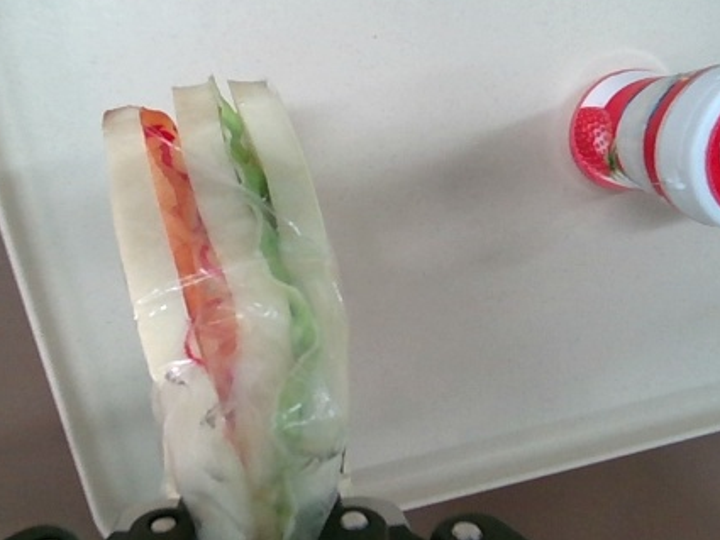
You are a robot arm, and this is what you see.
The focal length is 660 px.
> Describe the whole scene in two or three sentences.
A gripper at the bottom edge holds a sandwich in clear wrapping, with white bread and layers of orange-red and green filling. Below it is a pale tray on a brown surface. A small white and red container with a strawberry picture lies at the right, partly out of view.
> Where along the depth axis is the spot at pixel x=168, y=342, counting from the camera in inches? Tell me briefly.
I'd estimate 5.3 inches.
> Tell me the distance between the cream tray at x=473, y=16 and the spot at pixel x=168, y=342. [inches] Tell me briefly.
Close to 7.5 inches.
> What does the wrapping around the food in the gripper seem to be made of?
It seems to be made of thin, clear plastic.
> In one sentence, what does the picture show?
A gripper is holding a wrapped sandwich over a pale tray, with a red and white container off to the right.
> I'm wondering how far the spot at pixel x=646, y=293 is from the spot at pixel x=659, y=170. [inches] Tell me briefly.
My estimate is 4.0 inches.
> Check if the cream tray at x=473, y=16 is closer to camera than the spot at pixel x=659, y=170. Yes or no?
No.
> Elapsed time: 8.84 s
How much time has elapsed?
The elapsed time is 8.84 s.
